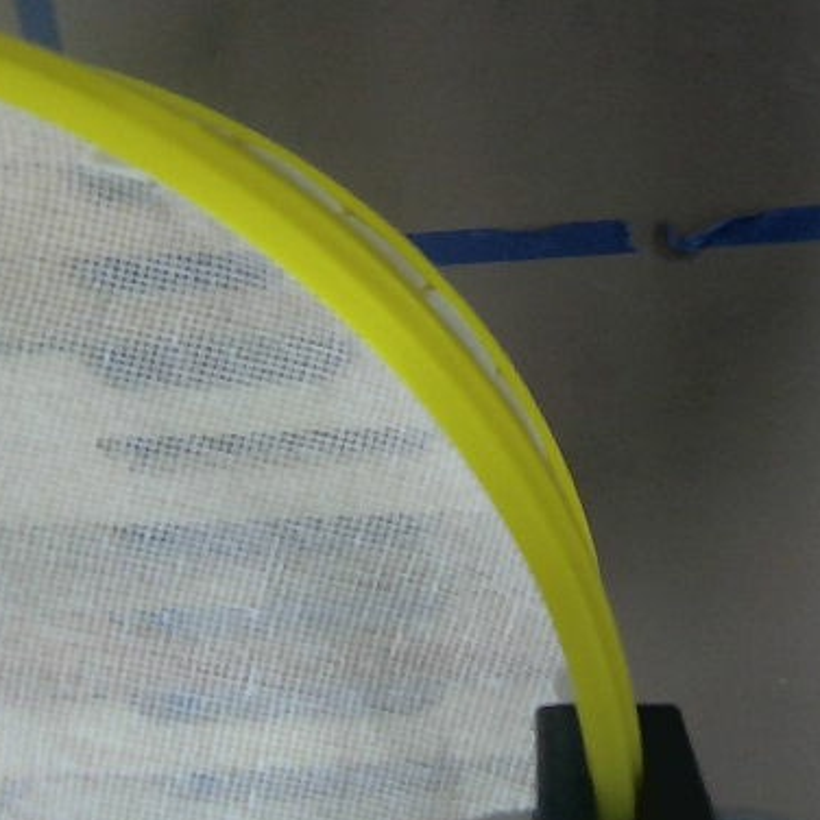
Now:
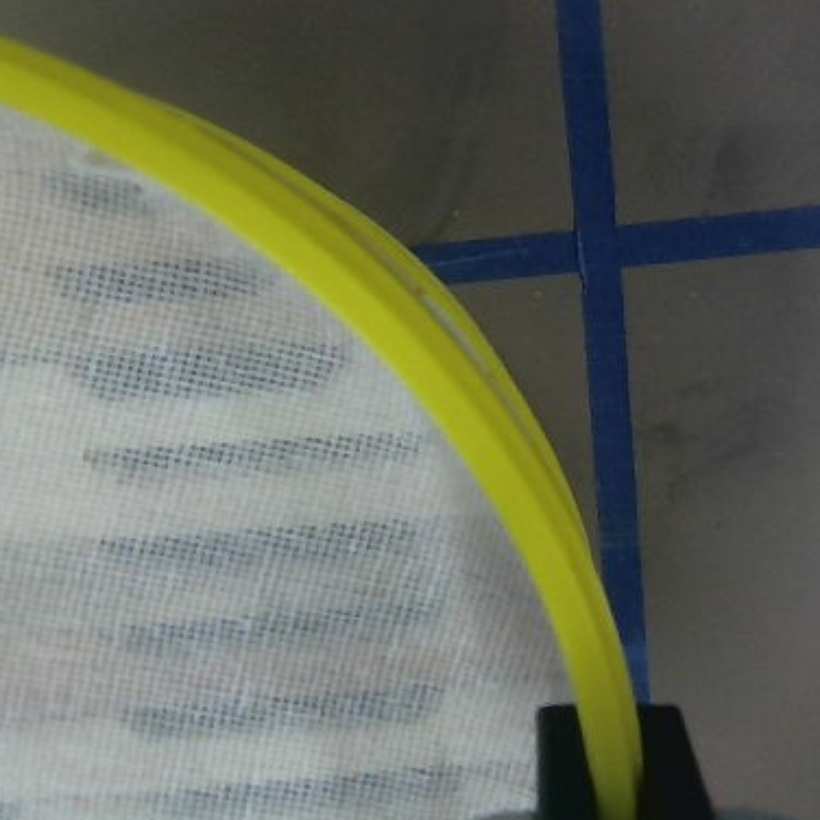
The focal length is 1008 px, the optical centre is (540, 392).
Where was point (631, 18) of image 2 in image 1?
hidden
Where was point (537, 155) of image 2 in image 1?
hidden
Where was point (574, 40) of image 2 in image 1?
hidden
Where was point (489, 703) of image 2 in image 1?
moved
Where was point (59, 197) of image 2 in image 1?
moved
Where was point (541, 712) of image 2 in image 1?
moved
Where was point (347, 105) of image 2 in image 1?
out of view
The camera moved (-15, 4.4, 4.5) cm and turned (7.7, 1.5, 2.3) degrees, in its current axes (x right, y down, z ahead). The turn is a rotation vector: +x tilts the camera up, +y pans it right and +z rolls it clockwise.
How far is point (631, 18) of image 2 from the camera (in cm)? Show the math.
In image 1: hidden, so can't triangulate
Depth by eye: about 23.2 cm
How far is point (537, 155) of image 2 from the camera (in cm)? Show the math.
In image 1: hidden, so can't triangulate
Depth by eye: about 23.6 cm
